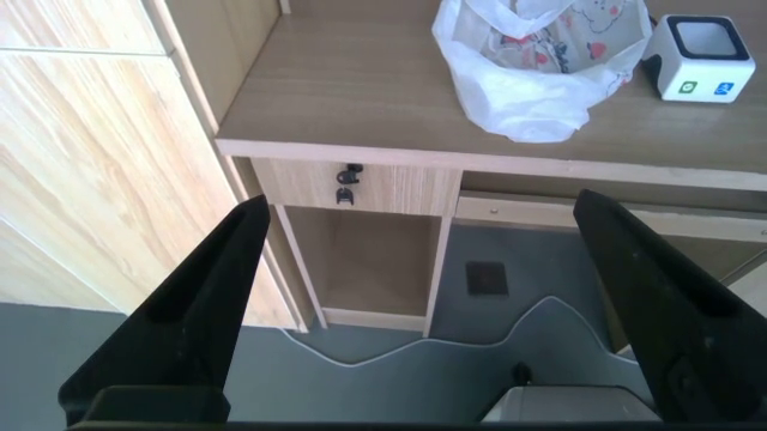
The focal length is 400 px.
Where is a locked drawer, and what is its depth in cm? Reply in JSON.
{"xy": [414, 190], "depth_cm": 57.1}
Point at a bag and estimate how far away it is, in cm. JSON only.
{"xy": [542, 59], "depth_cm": 61.0}
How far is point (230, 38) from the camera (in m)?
0.530
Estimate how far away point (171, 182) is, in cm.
57.9
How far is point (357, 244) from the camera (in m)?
1.065
